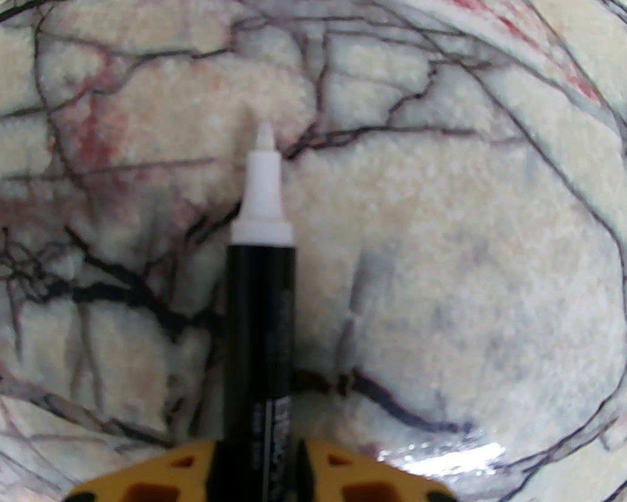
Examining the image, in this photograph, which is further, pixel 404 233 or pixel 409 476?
pixel 404 233

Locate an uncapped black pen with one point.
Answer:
(259, 343)

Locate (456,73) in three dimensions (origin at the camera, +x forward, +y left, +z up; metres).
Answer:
(0.095, -0.039, 0.047)

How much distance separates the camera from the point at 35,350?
0.086m

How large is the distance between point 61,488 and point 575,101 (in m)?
0.196

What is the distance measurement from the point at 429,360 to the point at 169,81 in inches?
3.67

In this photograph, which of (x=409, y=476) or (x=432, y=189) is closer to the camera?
(x=409, y=476)

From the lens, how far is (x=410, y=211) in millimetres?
94

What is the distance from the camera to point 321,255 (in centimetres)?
9.2

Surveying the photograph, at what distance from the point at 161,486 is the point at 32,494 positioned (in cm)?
6.8

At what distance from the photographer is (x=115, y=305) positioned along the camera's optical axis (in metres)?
0.088

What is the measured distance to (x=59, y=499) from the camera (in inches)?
3.39

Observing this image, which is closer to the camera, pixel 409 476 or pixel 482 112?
pixel 409 476

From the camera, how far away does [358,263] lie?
0.306 feet

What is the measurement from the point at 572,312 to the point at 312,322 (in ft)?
0.257

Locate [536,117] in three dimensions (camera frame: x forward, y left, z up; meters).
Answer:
(0.098, -0.065, 0.037)

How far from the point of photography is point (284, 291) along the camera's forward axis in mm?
80

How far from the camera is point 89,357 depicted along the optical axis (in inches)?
3.43
